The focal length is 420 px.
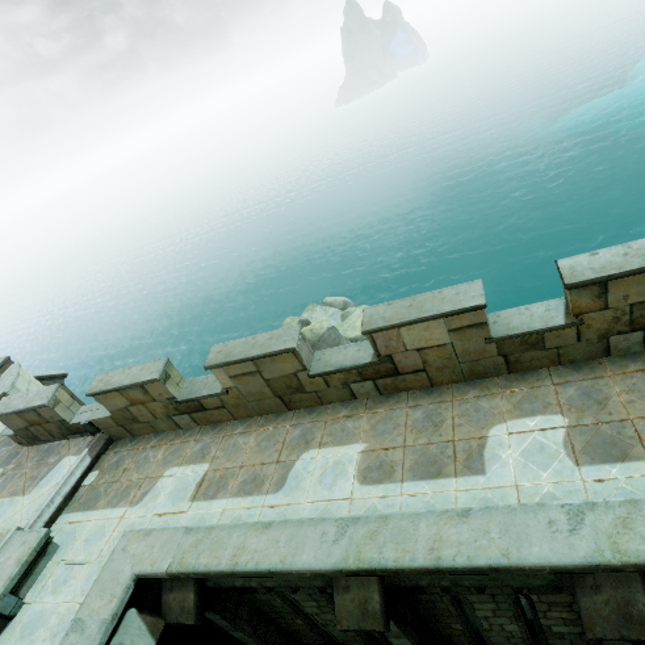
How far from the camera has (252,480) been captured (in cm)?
868

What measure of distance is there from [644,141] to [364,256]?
44153mm

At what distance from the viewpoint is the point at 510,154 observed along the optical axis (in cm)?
7429

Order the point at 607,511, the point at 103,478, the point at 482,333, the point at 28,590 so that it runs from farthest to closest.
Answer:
the point at 103,478, the point at 28,590, the point at 482,333, the point at 607,511

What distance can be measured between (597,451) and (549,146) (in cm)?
7930

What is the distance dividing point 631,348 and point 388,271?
52679 mm

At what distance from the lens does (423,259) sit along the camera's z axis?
2233 inches

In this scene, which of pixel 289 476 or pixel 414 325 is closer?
pixel 414 325

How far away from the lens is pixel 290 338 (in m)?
8.83

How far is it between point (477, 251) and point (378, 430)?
186ft

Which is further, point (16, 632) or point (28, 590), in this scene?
point (28, 590)

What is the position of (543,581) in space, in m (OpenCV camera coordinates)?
(2.85, 3.34, 5.11)

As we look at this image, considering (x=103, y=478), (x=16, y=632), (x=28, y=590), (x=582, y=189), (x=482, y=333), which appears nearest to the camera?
(x=482, y=333)

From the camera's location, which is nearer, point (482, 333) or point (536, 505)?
point (536, 505)

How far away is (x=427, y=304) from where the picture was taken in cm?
768

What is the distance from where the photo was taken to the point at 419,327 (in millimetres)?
7726

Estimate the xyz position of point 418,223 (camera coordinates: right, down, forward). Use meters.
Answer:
(17.81, -18.00, 76.47)

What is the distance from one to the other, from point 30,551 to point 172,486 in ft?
9.64

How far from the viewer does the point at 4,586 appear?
28.1 ft

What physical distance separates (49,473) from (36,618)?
415 centimetres

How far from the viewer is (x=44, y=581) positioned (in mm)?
8996

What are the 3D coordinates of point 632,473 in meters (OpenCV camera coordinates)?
(4.39, 2.14, 5.55)

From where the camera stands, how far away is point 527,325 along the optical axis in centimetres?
730
